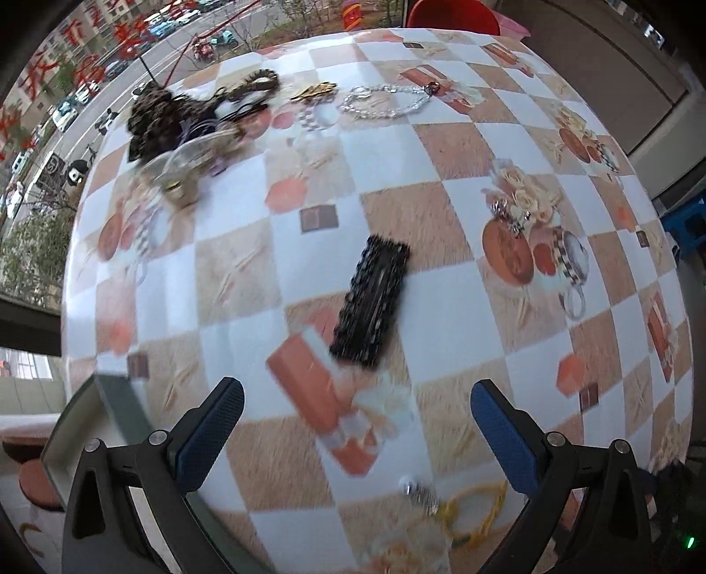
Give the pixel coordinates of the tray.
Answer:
[118, 405]

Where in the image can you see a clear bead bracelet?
[388,100]

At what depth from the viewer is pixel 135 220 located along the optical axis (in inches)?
7.11

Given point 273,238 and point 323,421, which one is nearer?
point 323,421

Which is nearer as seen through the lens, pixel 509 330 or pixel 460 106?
pixel 509 330

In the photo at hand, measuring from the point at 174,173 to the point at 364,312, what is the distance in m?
0.187

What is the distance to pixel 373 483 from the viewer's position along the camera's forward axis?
14.0cm

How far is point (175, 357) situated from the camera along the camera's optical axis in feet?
0.514

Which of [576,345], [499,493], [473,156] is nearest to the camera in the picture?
[499,493]

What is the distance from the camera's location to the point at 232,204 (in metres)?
0.181

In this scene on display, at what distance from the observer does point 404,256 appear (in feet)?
0.545

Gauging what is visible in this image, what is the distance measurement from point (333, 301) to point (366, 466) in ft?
0.338

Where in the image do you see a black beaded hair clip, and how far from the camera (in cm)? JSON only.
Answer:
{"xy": [372, 301], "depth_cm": 15.7}

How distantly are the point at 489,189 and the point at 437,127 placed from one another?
7.4 cm

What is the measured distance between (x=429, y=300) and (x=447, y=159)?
0.388 ft

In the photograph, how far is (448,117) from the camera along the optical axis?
19.9cm

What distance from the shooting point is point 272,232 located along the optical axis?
0.175 meters

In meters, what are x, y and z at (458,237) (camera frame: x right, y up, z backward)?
(0.069, 0.043, -0.172)

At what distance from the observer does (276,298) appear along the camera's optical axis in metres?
0.165

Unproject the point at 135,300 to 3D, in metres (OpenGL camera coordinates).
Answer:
(-0.177, 0.001, -0.165)
